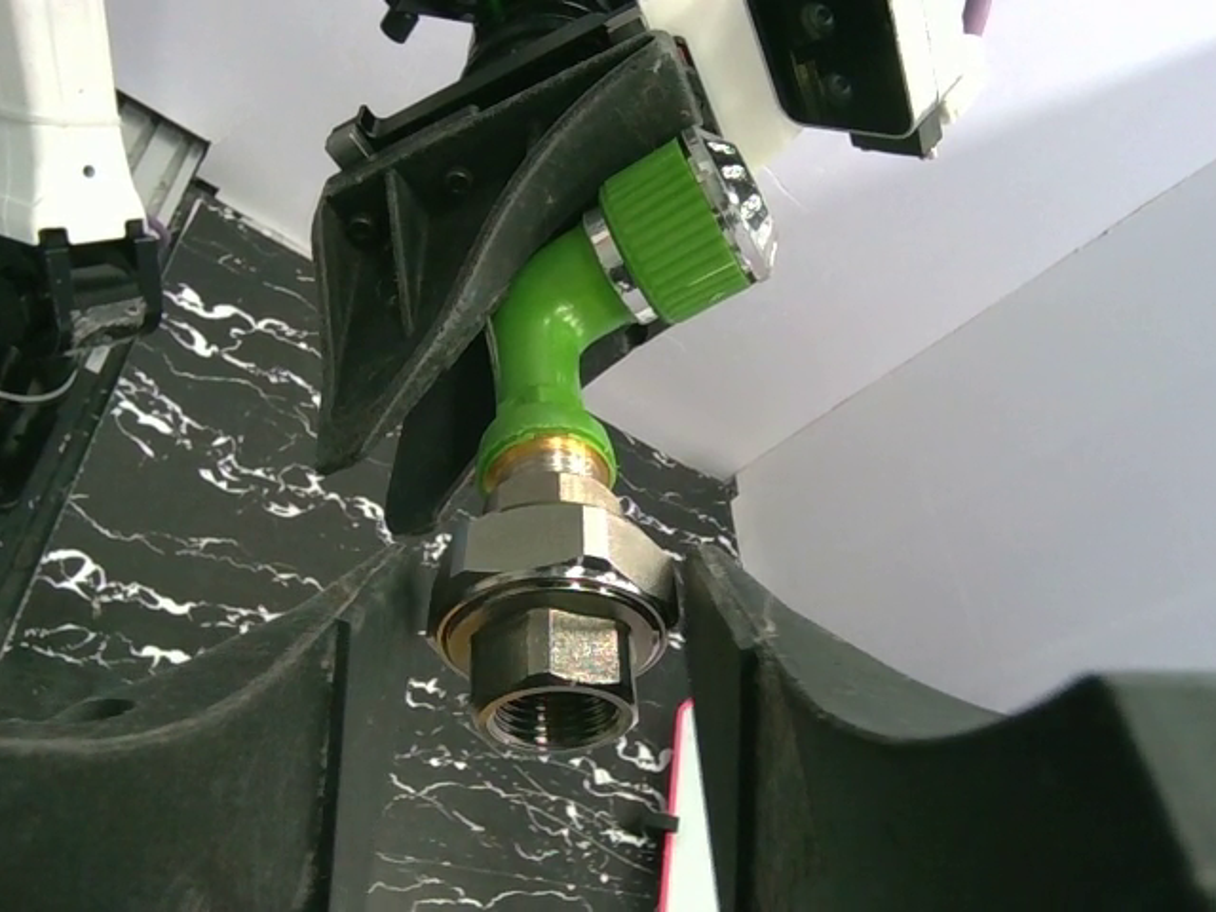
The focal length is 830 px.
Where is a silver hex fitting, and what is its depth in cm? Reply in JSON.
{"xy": [551, 618], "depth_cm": 12.4}
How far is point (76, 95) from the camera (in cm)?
41.3
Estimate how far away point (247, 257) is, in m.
0.723
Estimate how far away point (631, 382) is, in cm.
99.6
